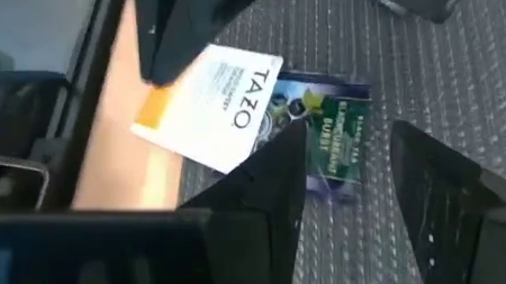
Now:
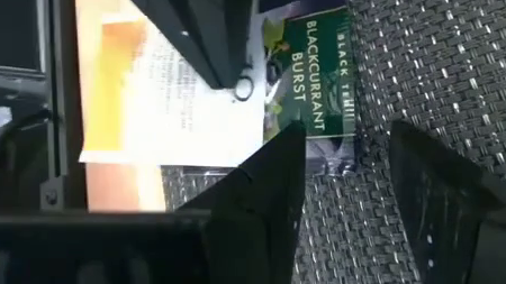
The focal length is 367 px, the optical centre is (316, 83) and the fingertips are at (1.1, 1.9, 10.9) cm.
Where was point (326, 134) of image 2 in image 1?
[335, 176]
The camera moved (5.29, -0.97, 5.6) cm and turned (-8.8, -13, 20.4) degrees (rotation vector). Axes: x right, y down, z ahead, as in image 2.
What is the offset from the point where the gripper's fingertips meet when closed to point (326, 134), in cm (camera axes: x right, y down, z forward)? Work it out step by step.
Match in image 1: (335, 176)
Lens distortion: small
Corrected for the turn = (335, 176) rotated by (8.8, 13, -20.4) degrees = (440, 94)
Disparity in x = 440 − 326 = 114 px
Pixels from centre = 440 − 316 = 124 px
Depth = (focal length × move right − pixels from centre × move ahead) / disparity = (367 × 5.29 − 124 × 5.6) / 114 = (1941.43 − 694.4) / 114 = 1247.03 / 114 = 10.9 cm
Right of the camera = (x − centre x) × depth / focal length = (326 − 316) × 10.9 / 367 = 0.3 cm
Down from the camera = (y − centre y) × depth / focal length = (134 − 83) × 10.9 / 367 = 1.5 cm
Offset = (right, down, depth) − fingertips = (0.3, 1.5, 10.9) − (1.1, 1.9, 10.9) = (-0.8, -0.4, 0.0) cm
Would the fingertips close on that exact spot? yes
